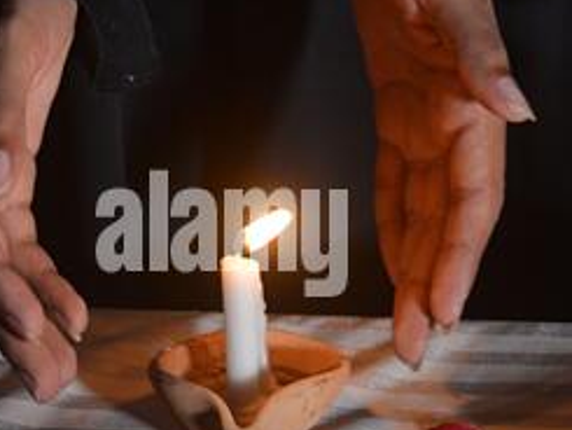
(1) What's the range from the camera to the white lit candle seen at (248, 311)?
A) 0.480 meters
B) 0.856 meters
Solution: B)
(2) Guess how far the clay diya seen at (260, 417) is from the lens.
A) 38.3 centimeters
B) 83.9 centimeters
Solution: B)
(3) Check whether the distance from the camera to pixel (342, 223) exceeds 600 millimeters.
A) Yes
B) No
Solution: A)
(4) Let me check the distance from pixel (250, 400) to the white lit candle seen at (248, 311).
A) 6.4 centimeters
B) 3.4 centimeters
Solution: B)
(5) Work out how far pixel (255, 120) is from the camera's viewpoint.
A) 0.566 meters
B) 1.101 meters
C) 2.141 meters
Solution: B)
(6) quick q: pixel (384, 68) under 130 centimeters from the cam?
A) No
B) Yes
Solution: B)
